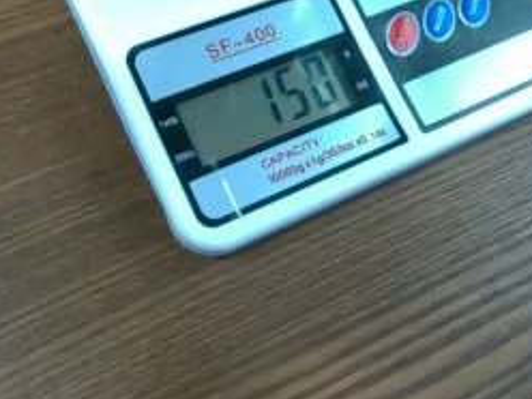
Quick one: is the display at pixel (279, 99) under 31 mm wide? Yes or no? Yes.
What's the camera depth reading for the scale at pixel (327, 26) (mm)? 211 mm.
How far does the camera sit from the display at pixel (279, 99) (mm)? 201 mm.
